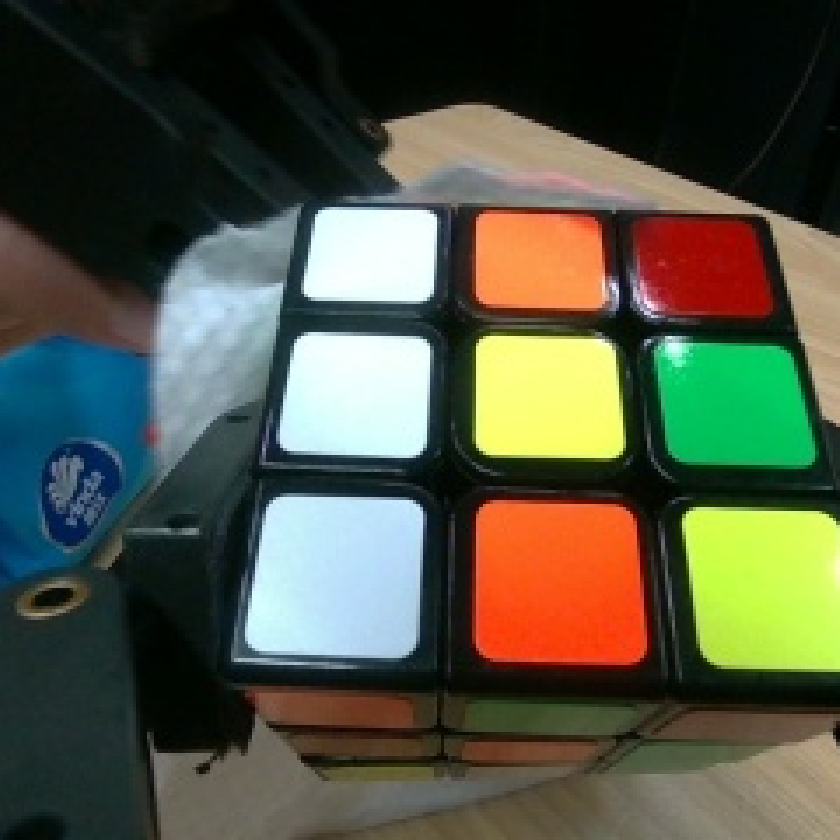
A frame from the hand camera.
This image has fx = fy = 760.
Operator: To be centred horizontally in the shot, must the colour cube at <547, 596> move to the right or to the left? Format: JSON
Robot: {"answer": "left"}
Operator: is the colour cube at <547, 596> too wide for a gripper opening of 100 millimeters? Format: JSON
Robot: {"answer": false}
